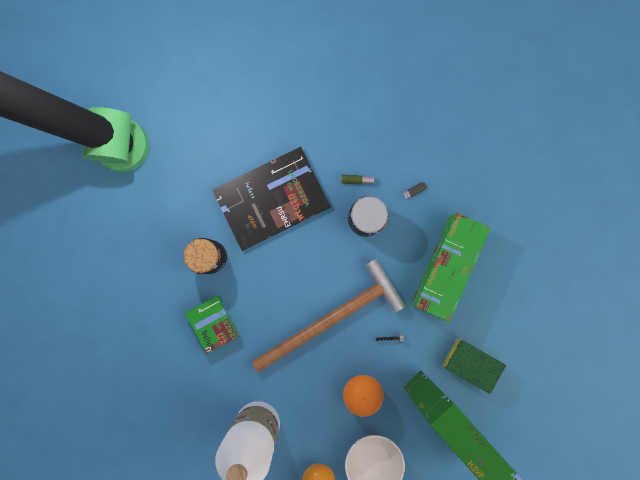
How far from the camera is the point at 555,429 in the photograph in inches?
47.20

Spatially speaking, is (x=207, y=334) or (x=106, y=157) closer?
(x=106, y=157)

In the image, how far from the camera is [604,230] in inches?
47.96

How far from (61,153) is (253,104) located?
1.315 feet

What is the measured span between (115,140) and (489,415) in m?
0.889

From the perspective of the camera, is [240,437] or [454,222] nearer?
[240,437]

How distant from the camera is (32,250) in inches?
47.86

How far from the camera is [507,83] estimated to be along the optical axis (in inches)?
48.53

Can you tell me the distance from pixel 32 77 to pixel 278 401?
823 mm

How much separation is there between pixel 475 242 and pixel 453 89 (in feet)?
1.057

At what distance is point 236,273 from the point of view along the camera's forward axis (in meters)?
1.214

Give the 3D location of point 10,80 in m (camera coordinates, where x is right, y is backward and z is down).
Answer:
(-0.439, -0.859, -0.226)

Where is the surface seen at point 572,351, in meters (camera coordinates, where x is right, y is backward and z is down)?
(0.503, -1.206, 0.222)

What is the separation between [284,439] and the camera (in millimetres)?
1198

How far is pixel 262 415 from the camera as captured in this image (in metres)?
1.101

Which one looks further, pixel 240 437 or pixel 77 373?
pixel 77 373

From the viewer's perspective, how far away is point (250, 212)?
1204 mm
